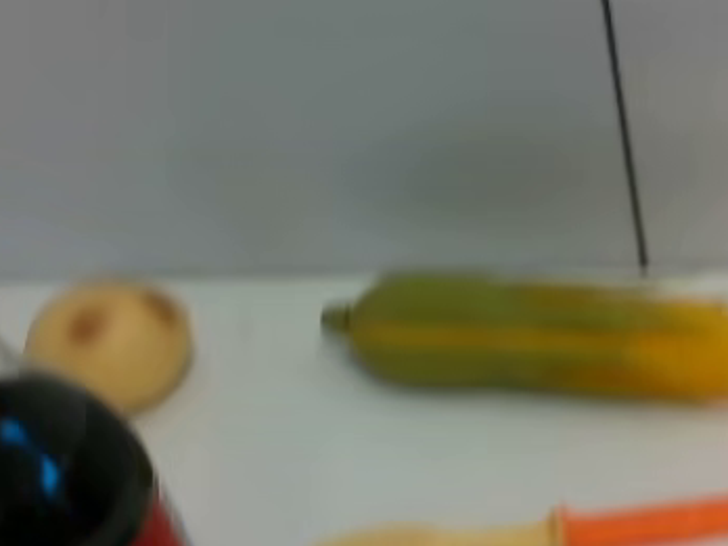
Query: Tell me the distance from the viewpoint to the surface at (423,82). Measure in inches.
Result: 20.9 inches
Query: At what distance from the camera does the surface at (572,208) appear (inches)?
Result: 22.2 inches
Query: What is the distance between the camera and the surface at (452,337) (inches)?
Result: 20.3 inches
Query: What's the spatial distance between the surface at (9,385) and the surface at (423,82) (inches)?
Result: 11.2 inches
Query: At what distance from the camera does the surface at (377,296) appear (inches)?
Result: 21.4 inches
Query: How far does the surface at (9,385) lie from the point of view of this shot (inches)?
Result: 11.3 inches
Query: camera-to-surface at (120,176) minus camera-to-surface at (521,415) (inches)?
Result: 3.3 inches
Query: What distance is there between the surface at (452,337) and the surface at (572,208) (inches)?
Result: 3.6 inches
